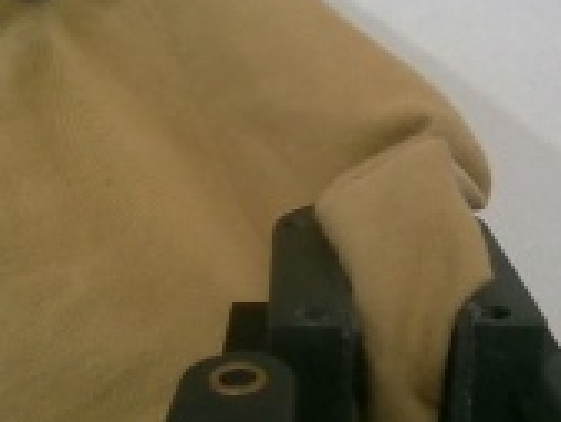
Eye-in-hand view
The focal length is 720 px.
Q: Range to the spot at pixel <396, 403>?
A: Approx. 3.1 in.
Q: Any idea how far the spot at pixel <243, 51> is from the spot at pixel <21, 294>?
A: Approx. 2.3 in.
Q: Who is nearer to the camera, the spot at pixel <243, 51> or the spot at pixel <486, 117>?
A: The spot at pixel <243, 51>.
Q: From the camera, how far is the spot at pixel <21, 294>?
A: Approx. 5.2 in.
